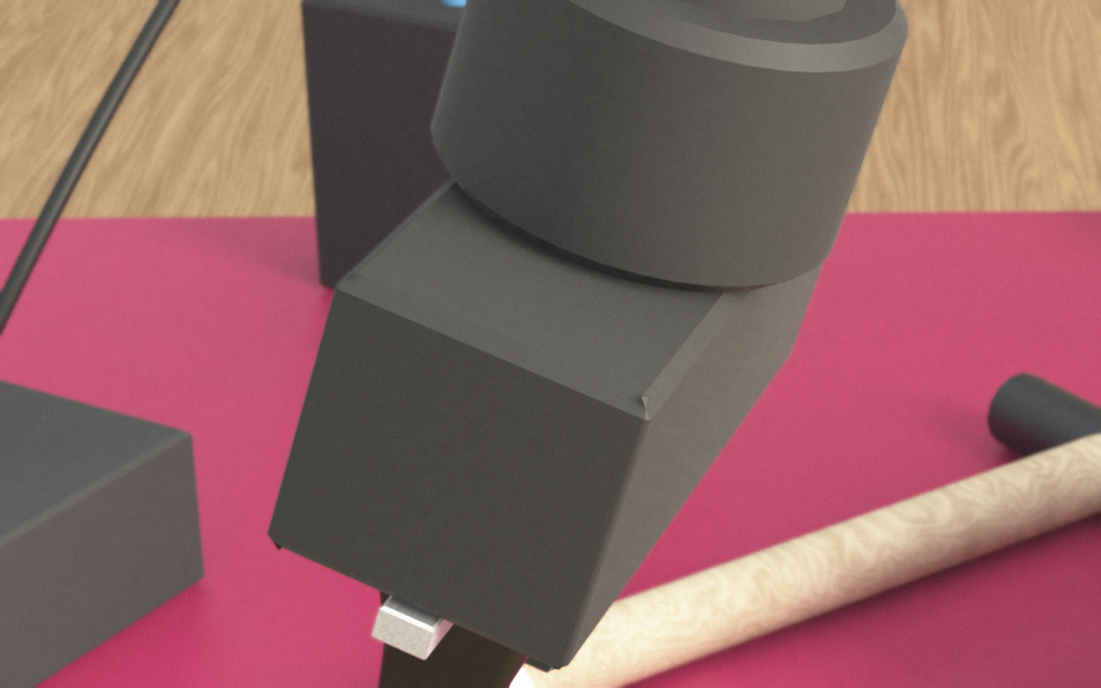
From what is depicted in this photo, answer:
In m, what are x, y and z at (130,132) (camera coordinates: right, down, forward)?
(-0.437, -0.221, 3.562)

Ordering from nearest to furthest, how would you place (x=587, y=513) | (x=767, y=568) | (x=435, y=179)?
(x=587, y=513) < (x=767, y=568) < (x=435, y=179)

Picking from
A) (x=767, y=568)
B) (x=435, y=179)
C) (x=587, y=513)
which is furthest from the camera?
(x=435, y=179)

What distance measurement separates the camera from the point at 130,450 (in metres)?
1.089

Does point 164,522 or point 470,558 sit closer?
point 470,558

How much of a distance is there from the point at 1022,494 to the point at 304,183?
2.337 meters

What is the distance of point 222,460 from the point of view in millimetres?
1208

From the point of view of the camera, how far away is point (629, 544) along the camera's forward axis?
1.689 ft

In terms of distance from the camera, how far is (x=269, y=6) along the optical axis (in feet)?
12.882

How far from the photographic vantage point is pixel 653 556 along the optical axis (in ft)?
3.706

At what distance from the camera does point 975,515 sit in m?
1.104

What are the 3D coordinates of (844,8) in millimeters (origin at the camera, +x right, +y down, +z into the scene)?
(44, -51, 516)

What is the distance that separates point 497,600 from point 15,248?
36.28 inches

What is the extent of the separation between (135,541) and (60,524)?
39 millimetres

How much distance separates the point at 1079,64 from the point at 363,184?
243.1 centimetres

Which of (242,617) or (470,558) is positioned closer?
(470,558)

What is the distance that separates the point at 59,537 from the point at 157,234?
1.196ft

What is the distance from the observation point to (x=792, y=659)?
1.064 m

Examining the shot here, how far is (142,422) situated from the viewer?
1108 millimetres

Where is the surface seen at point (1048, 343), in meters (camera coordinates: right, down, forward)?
(0.185, 0.000, 1.275)

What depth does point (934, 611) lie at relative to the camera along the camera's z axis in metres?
1.088

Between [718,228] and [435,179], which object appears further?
[435,179]

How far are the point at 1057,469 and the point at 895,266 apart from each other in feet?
0.775
